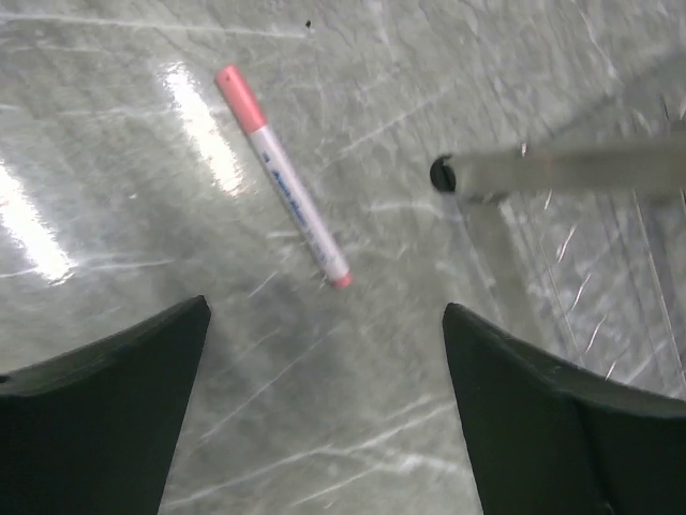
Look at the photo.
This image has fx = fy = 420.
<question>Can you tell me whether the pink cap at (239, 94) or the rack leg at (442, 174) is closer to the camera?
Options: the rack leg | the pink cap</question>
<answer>the pink cap</answer>
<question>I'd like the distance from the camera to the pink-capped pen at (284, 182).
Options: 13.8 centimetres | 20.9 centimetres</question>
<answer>20.9 centimetres</answer>
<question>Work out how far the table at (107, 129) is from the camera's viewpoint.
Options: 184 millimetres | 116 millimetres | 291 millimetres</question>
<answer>184 millimetres</answer>
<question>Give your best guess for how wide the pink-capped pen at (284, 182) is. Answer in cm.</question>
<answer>1.3 centimetres.</answer>
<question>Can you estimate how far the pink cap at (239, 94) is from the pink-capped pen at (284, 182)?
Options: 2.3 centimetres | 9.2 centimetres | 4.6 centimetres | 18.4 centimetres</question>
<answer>4.6 centimetres</answer>
